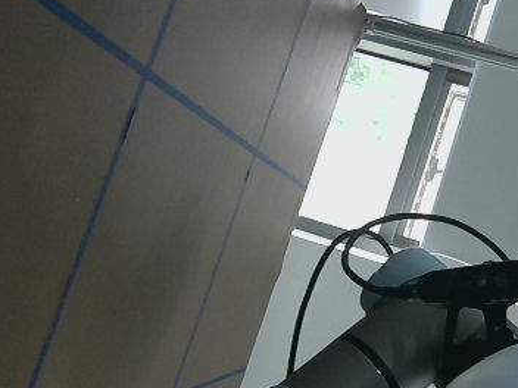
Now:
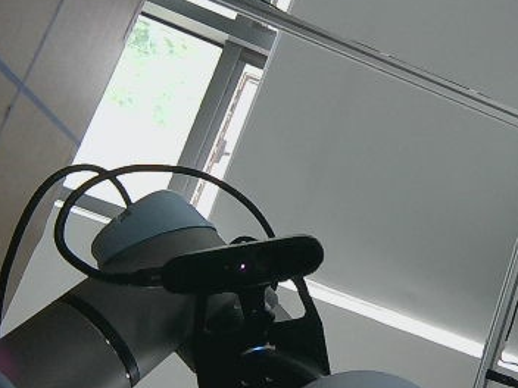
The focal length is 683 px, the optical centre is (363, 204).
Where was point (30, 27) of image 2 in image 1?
[259, 102]
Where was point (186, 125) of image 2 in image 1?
[400, 148]
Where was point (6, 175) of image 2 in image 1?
[250, 226]
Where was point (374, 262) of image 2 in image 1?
out of view
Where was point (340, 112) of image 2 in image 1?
out of view
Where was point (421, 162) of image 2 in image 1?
out of view
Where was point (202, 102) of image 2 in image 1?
[414, 124]
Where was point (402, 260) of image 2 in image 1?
out of view
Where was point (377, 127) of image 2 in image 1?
out of view
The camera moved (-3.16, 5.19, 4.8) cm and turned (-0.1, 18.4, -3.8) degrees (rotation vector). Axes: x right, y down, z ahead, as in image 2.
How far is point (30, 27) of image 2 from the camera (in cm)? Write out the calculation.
Match in image 1: (259, 102)
Lens distortion: small
Corrected for the turn = (259, 102) rotated by (0.1, -18.4, 3.8) degrees = (23, 74)
Parallax in y = 74 - 27 = 47 px
Pixels from centre = 74 - 204 = -130 px
Depth = (focal length * move down - pixels from centre * move ahead) / parallax = (683 * 5.19 - (-130) * 4.8) / 47 = (3544.77 - (-624)) / 47 = 4168.77 / 47 = 88.7 cm
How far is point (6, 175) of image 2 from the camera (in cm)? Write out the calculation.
Match in image 1: (250, 226)
Lens distortion: small
Corrected for the turn = (250, 226) rotated by (0.1, -18.4, 3.8) degrees = (2, 211)
Parallax in y = 211 - 175 = 36 px
Pixels from centre = 211 - 204 = 7 px
Depth = (focal length * move down - pixels from centre * move ahead) / parallax = (683 * 5.19 - 7 * 4.8) / 36 = (3544.77 - 33.6) / 36 = 3511.17 / 36 = 97.5 cm
